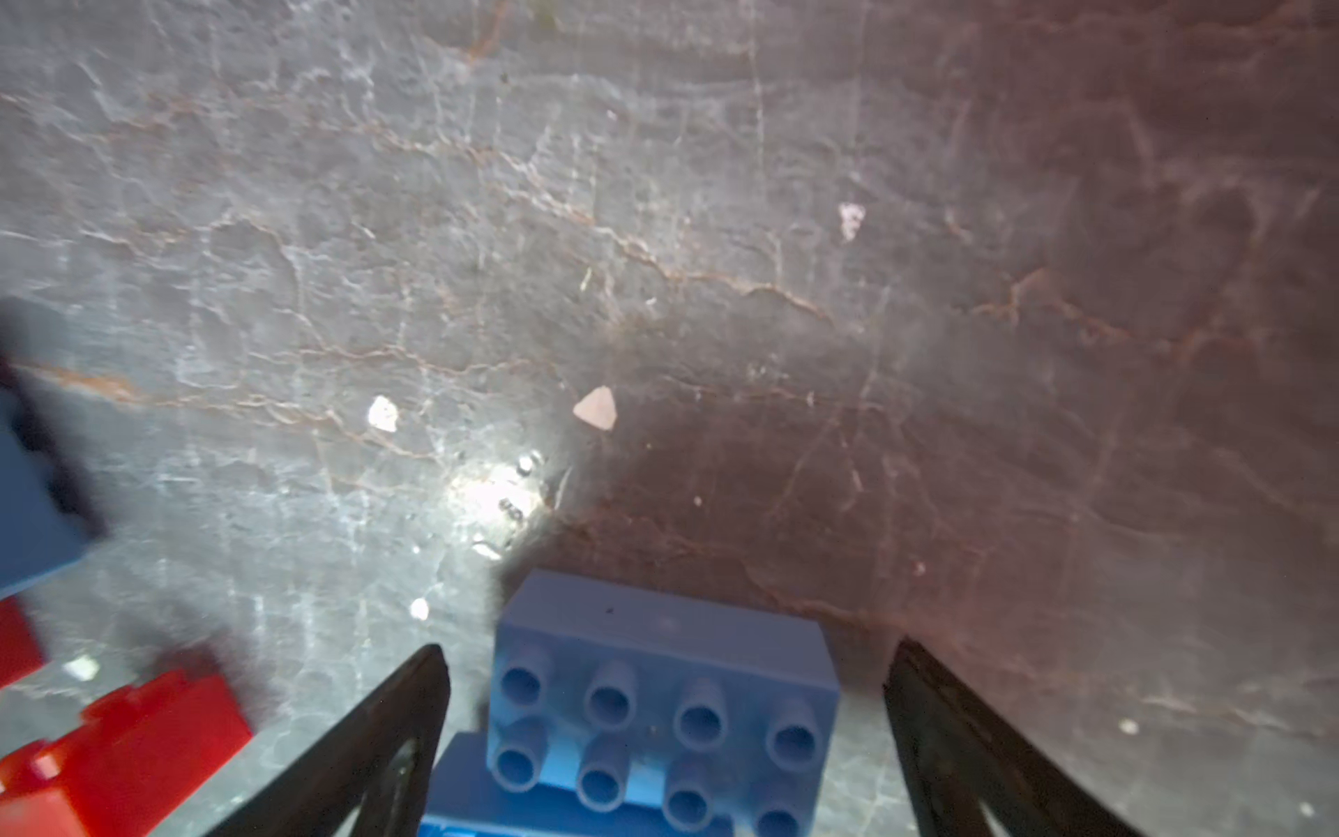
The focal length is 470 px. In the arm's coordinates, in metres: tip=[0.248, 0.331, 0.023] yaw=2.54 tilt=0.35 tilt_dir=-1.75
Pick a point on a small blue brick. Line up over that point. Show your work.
Small blue brick: at (653, 692)
Where the gripper would land: (656, 675)
Error right in the image ≈ 0.001 m
Error up in the image ≈ 0.002 m
Image right, in the arm's axes = (cos(yaw), sin(yaw)) = (cos(2.54), sin(2.54)) = (-0.824, 0.566)
Image up, in the arm's axes = (-sin(yaw), cos(yaw)) = (-0.566, -0.824)
Move = error right × image right + error up × image up = 0.001 × (-0.824, 0.566) + 0.002 × (-0.566, -0.824) = (-0.002, -0.001) m
Target = tip + move = (0.248, 0.331) + (-0.002, -0.001) = (0.246, 0.330) m
Distance to move = √((-0.002)² + (-0.001)²) = 0.002 m
Already lined up (within 0.02 m)? 0.002 < 0.02, so yes
